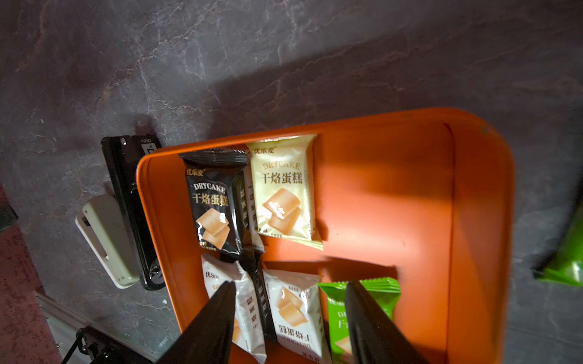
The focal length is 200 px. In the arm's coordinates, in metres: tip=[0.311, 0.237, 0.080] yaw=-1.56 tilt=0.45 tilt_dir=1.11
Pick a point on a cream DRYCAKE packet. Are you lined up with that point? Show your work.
Cream DRYCAKE packet: pixel (280, 158)
Going straight down, the gripper lands at: (320, 235)
Gap right in the image ≈ -0.027 m
Gap up in the image ≈ 0.050 m
Image right, in the arm's axes = (cos(yaw), sin(yaw)) = (cos(-1.56), sin(-1.56)) = (0.011, -1.000)
Image up, in the arm's axes = (-sin(yaw), cos(yaw)) = (1.000, 0.011)
Move = gap right · image right + gap up · image up = -0.027 · (0.011, -1.000) + 0.050 · (1.000, 0.011) = (0.050, 0.028) m
Goal = tip + move = (0.311, 0.237) + (0.050, 0.028) = (0.361, 0.265) m
Length of the move = √(0.050² + 0.028²) = 0.057 m
Lined up (within 0.02 m)? 0.057 ≥ 0.02, so no
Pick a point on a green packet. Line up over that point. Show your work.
Green packet: pixel (383, 288)
Going straight down, the gripper lands at: (320, 235)
Gap right in the image ≈ 0.045 m
Gap up in the image ≈ -0.028 m
Image right, in the arm's axes = (cos(yaw), sin(yaw)) = (cos(-1.56), sin(-1.56)) = (0.011, -1.000)
Image up, in the arm's axes = (-sin(yaw), cos(yaw)) = (1.000, 0.011)
Move = gap right · image right + gap up · image up = 0.045 · (0.011, -1.000) + (-0.028) · (1.000, 0.011) = (-0.028, -0.045) m
Goal = tip + move = (0.311, 0.237) + (-0.028, -0.045) = (0.283, 0.192) m
Length of the move = √((-0.028)² + (-0.045)²) = 0.053 m
Lined up to begin with (within 0.02 m)? 0.053 ≥ 0.02, so no
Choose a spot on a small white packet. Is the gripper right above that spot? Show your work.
Small white packet: pixel (292, 288)
Going straight down, the gripper lands at: (320, 235)
Gap right in the image ≈ -0.016 m
Gap up in the image ≈ -0.043 m
Image right, in the arm's axes = (cos(yaw), sin(yaw)) = (cos(-1.56), sin(-1.56)) = (0.011, -1.000)
Image up, in the arm's axes = (-sin(yaw), cos(yaw)) = (1.000, 0.011)
Move = gap right · image right + gap up · image up = -0.016 · (0.011, -1.000) + (-0.043) · (1.000, 0.011) = (-0.043, 0.016) m
Goal = tip + move = (0.311, 0.237) + (-0.043, 0.016) = (0.268, 0.253) m
Length of the move = √((-0.043)² + 0.016²) = 0.046 m
Lined up (within 0.02 m)? 0.046 ≥ 0.02, so no
